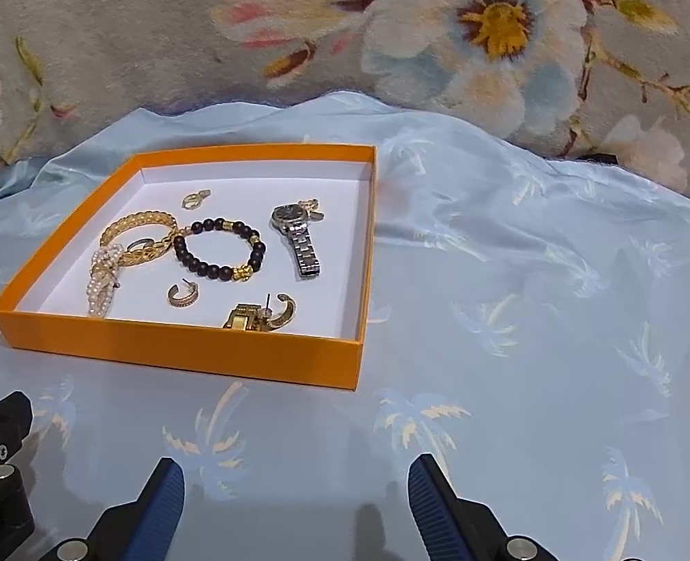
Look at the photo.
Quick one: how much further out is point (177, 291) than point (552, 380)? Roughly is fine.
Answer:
Approximately 42 mm
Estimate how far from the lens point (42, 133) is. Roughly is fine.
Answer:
Approximately 401 mm
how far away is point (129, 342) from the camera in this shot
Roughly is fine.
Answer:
Approximately 179 mm
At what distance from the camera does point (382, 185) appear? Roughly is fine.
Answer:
Approximately 324 mm
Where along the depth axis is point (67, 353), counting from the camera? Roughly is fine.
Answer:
Approximately 190 mm
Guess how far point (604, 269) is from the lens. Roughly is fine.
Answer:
Approximately 268 mm
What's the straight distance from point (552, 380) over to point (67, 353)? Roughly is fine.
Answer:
Approximately 253 mm
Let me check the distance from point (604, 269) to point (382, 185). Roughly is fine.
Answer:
Approximately 177 mm
